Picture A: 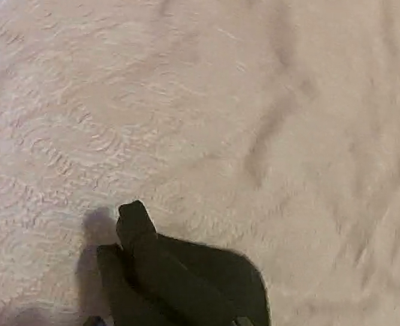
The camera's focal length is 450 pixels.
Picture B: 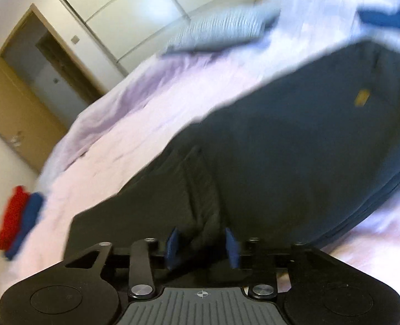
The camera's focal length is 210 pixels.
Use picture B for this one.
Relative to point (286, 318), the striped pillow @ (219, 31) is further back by 52.0 centimetres.
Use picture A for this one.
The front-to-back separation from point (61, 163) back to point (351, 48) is 11.6 centimetres.
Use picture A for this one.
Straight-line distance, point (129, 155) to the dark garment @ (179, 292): 7.3 centimetres.
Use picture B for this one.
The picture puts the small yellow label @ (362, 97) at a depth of 17.0 centimetres.
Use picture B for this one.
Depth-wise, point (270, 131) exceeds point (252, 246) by 12.0 centimetres.
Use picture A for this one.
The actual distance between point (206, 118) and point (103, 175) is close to 7.2 centimetres.
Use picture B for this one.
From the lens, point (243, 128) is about 23.2 centimetres away.
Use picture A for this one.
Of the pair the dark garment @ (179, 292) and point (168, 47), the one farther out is point (168, 47).
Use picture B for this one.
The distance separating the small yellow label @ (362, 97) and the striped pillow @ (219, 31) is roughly 53.4 centimetres.
